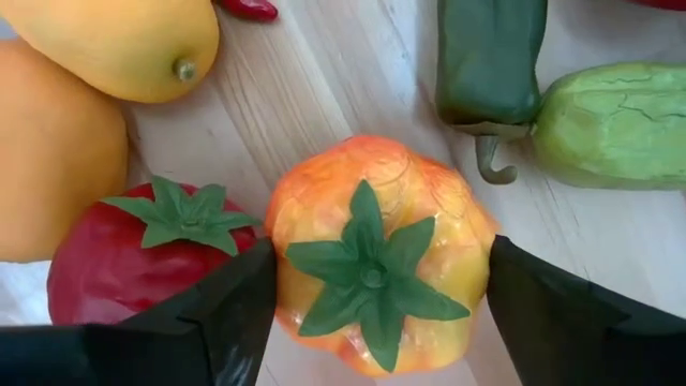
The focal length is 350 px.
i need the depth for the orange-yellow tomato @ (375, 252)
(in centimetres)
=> ~9 cm.
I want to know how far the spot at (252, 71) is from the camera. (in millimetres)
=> ~141 mm.
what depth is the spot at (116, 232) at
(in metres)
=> ~0.10 m.
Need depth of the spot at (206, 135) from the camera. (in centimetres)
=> ~15 cm.
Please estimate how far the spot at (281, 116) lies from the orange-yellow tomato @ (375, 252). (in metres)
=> ~0.08 m.
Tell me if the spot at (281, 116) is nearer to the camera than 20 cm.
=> Yes.
